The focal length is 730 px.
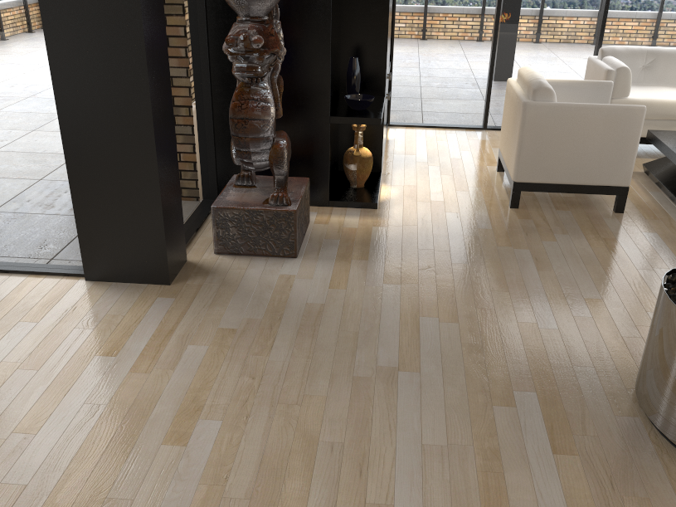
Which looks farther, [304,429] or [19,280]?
[19,280]

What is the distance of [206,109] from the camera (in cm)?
516

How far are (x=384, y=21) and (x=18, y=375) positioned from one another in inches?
146

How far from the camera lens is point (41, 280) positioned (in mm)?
4130

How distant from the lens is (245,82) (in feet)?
14.0

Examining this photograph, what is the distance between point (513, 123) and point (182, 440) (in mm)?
3697

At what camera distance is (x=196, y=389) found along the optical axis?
10.2 feet

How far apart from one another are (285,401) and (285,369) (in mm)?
257

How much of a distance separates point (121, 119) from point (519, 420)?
2408mm

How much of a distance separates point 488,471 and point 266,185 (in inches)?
106

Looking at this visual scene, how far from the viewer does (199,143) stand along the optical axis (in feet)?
16.6

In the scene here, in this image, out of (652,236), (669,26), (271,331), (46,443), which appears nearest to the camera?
(46,443)

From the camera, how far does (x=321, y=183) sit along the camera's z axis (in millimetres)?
5308

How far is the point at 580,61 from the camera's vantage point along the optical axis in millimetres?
7384

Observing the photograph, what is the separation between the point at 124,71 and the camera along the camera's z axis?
367 cm

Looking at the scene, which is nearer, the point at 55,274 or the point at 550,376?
the point at 550,376

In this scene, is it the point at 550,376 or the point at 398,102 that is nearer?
the point at 550,376

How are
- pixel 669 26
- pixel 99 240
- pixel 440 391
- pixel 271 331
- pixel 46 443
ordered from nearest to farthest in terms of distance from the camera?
pixel 46 443, pixel 440 391, pixel 271 331, pixel 99 240, pixel 669 26

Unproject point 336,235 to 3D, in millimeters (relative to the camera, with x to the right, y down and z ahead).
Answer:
(-11, -115, 4851)

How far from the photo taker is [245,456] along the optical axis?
270 cm

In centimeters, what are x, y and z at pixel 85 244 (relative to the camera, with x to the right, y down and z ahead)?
(-138, -5, 404)

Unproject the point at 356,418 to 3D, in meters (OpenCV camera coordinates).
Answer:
(0.07, 0.67, 2.94)

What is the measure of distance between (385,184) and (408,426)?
128 inches
